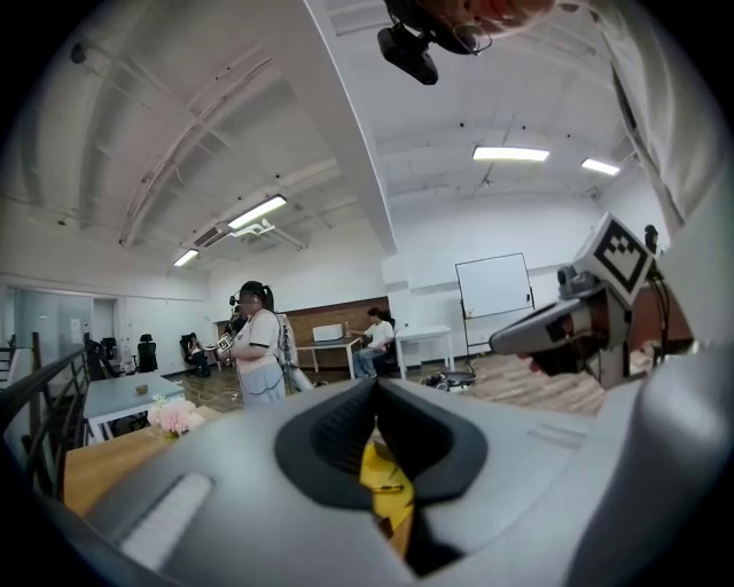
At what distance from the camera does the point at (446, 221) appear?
308.2 centimetres
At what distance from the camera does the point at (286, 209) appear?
281.2 centimetres
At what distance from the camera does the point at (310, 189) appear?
249.5 centimetres
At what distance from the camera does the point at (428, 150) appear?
204.1 centimetres
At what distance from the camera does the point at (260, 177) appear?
210.8 centimetres
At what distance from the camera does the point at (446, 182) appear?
273.5 centimetres
